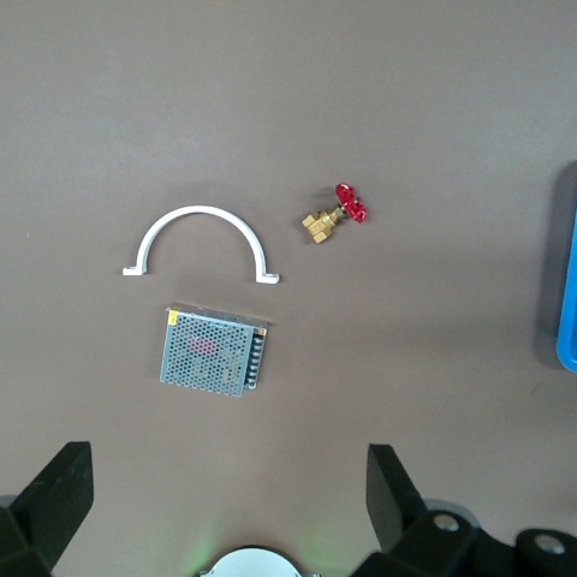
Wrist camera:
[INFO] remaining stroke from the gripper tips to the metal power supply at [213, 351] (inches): 16.9
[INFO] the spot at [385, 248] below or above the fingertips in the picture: above
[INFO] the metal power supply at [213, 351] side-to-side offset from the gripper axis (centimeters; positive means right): -4.8
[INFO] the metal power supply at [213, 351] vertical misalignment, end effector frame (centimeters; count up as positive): -5.0
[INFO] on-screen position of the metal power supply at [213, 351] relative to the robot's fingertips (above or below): above
